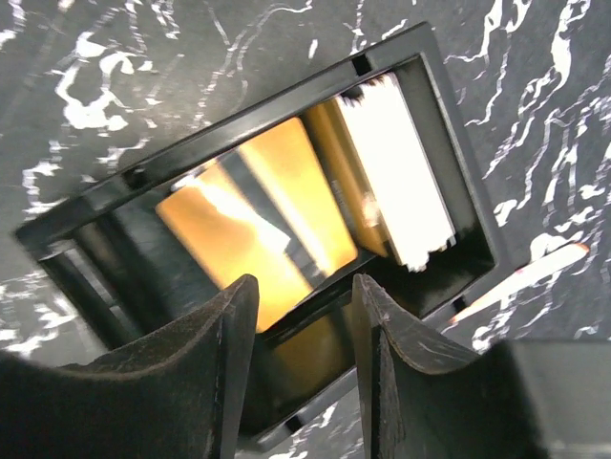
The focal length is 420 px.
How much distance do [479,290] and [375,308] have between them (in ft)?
0.34

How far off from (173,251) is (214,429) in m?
0.14

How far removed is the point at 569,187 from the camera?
297mm

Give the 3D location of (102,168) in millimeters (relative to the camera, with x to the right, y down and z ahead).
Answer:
(-97, -29, 203)

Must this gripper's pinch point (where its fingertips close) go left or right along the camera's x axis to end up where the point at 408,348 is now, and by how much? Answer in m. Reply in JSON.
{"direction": "right", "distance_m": 0.020}

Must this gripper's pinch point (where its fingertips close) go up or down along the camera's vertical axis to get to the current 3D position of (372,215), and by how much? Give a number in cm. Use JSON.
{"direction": "up", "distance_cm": 2.6}

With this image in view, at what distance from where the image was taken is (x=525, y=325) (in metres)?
0.31

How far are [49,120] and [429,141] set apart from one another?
17.3 centimetres

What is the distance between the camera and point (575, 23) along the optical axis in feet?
0.90

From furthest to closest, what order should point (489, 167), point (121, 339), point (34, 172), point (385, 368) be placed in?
1. point (489, 167)
2. point (34, 172)
3. point (121, 339)
4. point (385, 368)

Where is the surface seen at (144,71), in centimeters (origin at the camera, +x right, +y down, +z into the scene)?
(-7.7, -7.6, 20.2)

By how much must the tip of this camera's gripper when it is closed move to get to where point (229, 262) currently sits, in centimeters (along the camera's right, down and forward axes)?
(-3.6, -0.3, 5.5)

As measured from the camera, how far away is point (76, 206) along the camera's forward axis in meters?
0.14

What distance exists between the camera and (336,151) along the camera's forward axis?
0.20m

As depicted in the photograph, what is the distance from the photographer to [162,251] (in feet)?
0.71

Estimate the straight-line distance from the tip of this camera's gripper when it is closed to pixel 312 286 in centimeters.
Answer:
7.8

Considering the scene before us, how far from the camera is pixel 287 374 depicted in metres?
0.19

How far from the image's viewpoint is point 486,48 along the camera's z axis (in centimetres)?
25.7

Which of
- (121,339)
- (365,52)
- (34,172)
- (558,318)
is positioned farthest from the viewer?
(558,318)

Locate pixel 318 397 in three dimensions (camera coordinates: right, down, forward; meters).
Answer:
(0.005, 0.069, 0.169)

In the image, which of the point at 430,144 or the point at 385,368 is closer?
the point at 385,368

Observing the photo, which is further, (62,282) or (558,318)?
(558,318)

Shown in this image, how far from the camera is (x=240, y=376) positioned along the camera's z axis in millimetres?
117

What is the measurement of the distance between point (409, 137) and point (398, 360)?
13.5 cm

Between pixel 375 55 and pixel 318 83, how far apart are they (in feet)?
0.08

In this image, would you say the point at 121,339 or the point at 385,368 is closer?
the point at 385,368

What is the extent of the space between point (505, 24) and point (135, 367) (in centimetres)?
29.0
